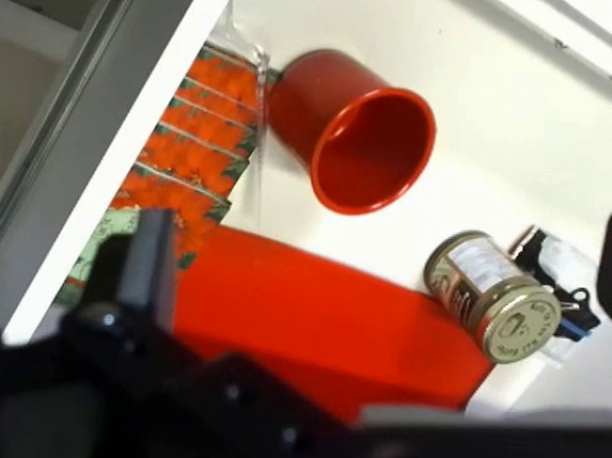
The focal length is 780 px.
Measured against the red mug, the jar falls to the right in the image.
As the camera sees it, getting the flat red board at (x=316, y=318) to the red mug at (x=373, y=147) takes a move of 0.03 metres to the right, 0.14 metres up and 0.09 metres back.
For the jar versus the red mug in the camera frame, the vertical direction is down.
